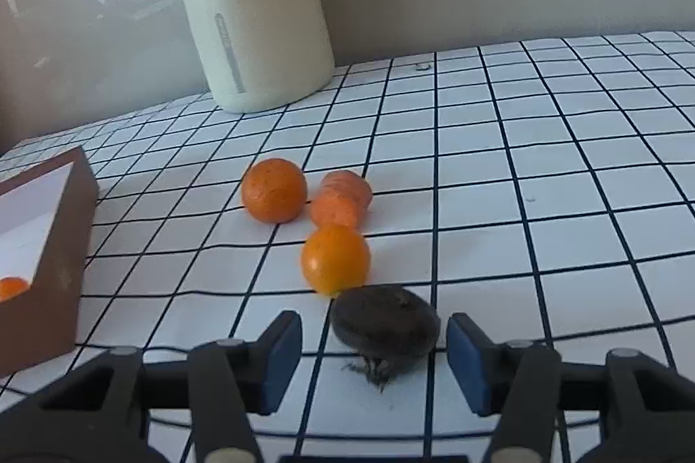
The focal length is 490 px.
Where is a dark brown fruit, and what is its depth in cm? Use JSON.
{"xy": [385, 331], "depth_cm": 17.1}
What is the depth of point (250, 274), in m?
0.249
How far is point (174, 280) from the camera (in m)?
0.256
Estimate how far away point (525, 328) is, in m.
0.184
